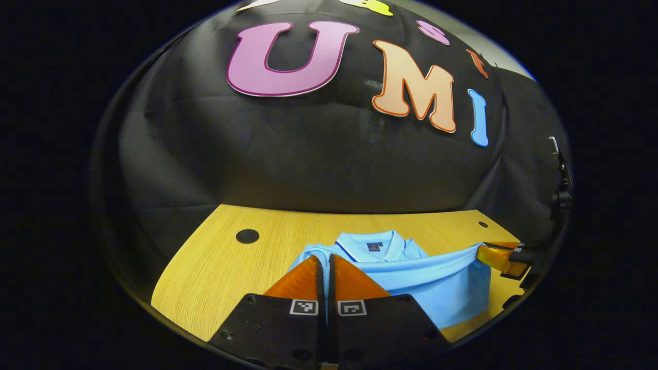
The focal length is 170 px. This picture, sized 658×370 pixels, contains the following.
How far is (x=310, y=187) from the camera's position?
15.34 inches

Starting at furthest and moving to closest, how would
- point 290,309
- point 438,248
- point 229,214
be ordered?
point 229,214, point 438,248, point 290,309

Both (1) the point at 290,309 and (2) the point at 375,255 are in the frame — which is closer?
(1) the point at 290,309

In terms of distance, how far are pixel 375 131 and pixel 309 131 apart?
153 mm

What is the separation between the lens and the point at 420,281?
15.1cm

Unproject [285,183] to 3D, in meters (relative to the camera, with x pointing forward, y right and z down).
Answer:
(0.378, -0.105, -0.017)

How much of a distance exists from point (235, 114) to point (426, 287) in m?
0.505

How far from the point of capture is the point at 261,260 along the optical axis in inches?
9.48

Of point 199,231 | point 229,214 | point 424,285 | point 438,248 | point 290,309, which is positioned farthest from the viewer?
point 229,214

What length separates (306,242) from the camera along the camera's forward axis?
0.307 metres

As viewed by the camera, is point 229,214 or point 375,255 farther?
point 229,214

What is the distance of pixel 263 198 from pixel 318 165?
16.5cm

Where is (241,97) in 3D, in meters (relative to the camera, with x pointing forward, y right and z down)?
(0.275, -0.200, -0.238)

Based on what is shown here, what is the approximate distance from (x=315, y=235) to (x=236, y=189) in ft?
0.769

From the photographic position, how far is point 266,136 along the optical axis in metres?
0.325

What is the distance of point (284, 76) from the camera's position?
0.883 ft

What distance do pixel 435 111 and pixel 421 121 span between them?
0.071 meters

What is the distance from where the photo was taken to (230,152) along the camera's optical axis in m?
0.325

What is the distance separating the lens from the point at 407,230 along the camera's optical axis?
37.7cm

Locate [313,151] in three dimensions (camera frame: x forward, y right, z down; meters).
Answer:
(0.354, -0.036, -0.098)

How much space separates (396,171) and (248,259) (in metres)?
0.404

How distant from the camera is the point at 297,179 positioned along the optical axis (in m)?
0.377
